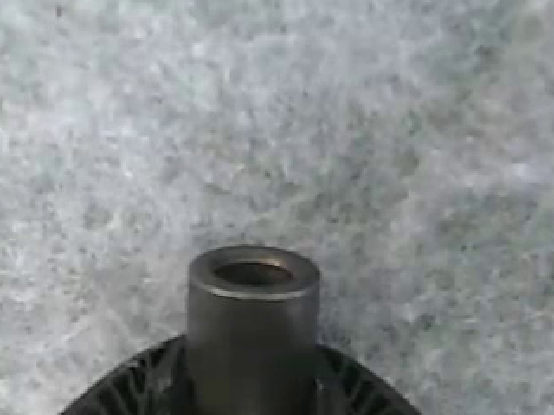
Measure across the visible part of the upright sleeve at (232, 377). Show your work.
Actual size ≈ 1.8 cm
Endpoints: (188, 376), (314, 381)
Size in the image = √((314 − 188)² + (381 − 376)²) = 126 px
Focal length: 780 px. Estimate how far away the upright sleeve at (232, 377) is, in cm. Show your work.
Distance = focal length × actual size ÷ size in the image = 780 × 1.8 ÷ 126 = 11.1 cm
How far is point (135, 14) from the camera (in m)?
0.12
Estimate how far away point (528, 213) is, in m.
0.13
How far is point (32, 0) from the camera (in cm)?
11.6
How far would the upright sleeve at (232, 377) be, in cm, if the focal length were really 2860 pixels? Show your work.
Distance = focal length × actual size ÷ size in the image = 2860 × 1.8 ÷ 126 = 40.9 cm
